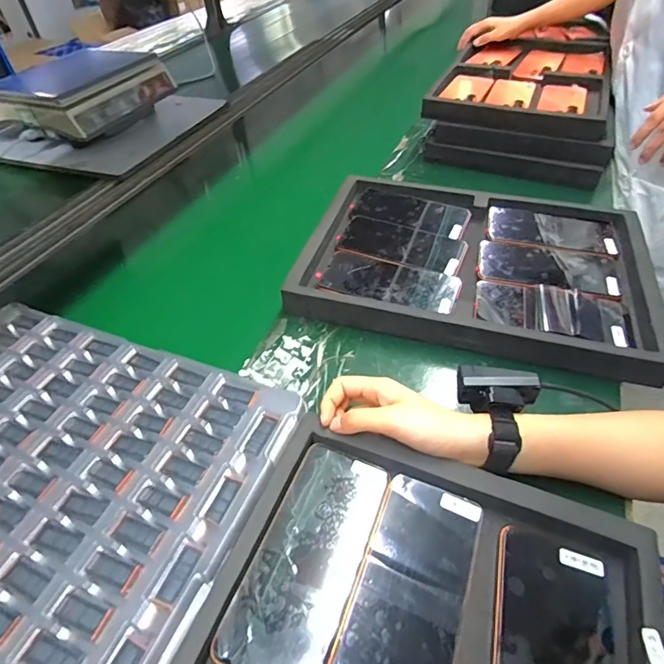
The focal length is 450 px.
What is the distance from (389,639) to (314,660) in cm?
5.2

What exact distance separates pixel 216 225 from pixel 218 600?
1.991m

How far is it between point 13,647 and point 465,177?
0.836m

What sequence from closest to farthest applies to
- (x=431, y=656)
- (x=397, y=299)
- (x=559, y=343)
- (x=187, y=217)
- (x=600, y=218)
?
(x=431, y=656) → (x=559, y=343) → (x=397, y=299) → (x=600, y=218) → (x=187, y=217)

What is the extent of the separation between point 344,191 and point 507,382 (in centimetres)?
43.0

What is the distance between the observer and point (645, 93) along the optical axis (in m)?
0.726

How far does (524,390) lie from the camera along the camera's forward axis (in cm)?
38.9

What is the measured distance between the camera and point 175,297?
2043 millimetres

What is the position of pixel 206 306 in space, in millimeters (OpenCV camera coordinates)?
(-606, -127, 2161)

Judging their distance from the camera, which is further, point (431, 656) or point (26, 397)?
point (26, 397)

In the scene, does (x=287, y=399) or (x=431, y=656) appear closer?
(x=431, y=656)

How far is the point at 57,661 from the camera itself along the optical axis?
296mm

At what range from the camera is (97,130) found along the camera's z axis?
90.1cm

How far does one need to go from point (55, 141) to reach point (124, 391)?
0.797 meters

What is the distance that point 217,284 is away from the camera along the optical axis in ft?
7.116

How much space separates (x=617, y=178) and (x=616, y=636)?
2.565 ft

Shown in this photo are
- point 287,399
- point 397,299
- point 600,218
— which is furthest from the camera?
point 600,218

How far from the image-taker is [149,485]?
1.222 ft

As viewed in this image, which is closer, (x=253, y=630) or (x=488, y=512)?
(x=253, y=630)

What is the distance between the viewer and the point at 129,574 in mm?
327

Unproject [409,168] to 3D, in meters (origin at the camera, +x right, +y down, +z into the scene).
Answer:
(0.144, -0.304, 0.811)

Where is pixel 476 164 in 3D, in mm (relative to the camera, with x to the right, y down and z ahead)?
(268, -312, 808)

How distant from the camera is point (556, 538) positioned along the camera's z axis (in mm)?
345
